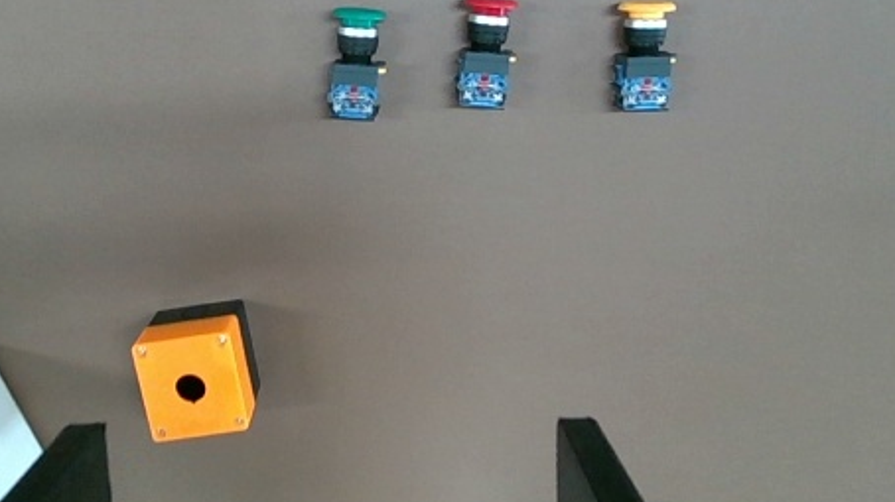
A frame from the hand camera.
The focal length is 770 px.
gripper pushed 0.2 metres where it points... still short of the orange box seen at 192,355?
yes

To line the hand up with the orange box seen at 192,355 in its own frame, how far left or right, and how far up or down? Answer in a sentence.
The alignment correction needed for the orange box seen at 192,355 in the tool frame is 0.121 metres left and 0.124 metres down.

